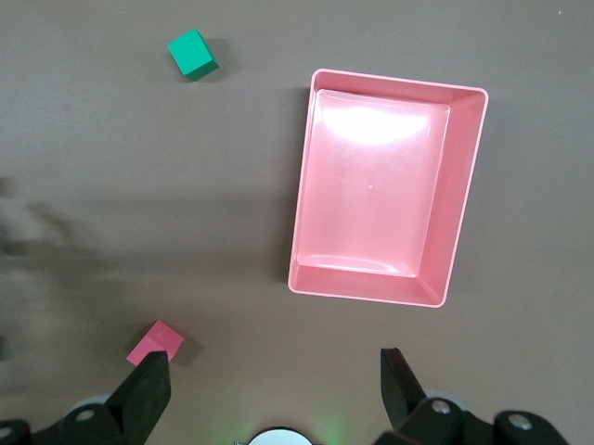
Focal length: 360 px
Ranking the red cube at (155, 342) and the green cube at (192, 53) by depth, the farther comes out as the red cube.
Out of the pink bin at (463, 195) and the spot at pixel (114, 417), the one further from the camera is the pink bin at (463, 195).
Measured point to point, the pink bin at (463, 195) and the red cube at (155, 342) are 56.3 cm apart.
The spot at pixel (169, 59) is at a depth of 57.2 cm.
The estimated depth of the spot at pixel (166, 218) from the camera is 63.3 cm.
The camera depth at the spot at pixel (26, 27) is 56.4 cm.
